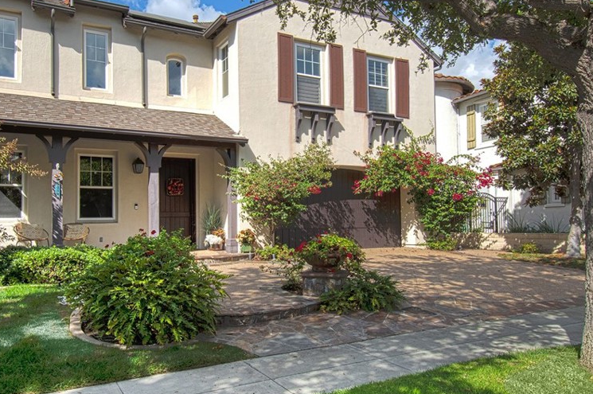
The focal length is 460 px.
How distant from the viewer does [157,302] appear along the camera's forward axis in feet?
17.0

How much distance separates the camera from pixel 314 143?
45.6 ft

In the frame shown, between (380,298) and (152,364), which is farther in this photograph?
(380,298)

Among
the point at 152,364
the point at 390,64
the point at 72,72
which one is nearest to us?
the point at 152,364

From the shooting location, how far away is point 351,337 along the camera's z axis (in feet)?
19.0

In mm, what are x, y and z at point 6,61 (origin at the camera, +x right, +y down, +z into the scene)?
(-7374, -3445, 11085)

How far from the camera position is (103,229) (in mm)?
12019

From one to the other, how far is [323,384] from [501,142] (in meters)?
11.5

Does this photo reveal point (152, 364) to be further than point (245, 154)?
No

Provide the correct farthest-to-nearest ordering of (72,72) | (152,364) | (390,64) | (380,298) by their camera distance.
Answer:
(390,64)
(72,72)
(380,298)
(152,364)

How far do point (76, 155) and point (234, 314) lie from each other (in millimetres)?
7968

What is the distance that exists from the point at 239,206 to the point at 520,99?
8.41m

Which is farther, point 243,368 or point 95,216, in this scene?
point 95,216

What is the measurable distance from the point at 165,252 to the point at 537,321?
17.5 feet

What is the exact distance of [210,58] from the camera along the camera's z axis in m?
13.8

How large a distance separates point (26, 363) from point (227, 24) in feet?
34.8

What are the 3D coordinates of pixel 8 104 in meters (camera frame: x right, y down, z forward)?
(-6.70, -2.15, 10.15)

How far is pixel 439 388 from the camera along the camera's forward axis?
412cm

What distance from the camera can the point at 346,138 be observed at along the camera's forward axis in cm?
1460

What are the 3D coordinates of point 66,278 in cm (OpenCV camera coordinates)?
(-410, 146, 792)

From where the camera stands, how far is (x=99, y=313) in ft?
17.0

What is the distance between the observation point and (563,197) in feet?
54.1

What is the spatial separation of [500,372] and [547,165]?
9.95 metres
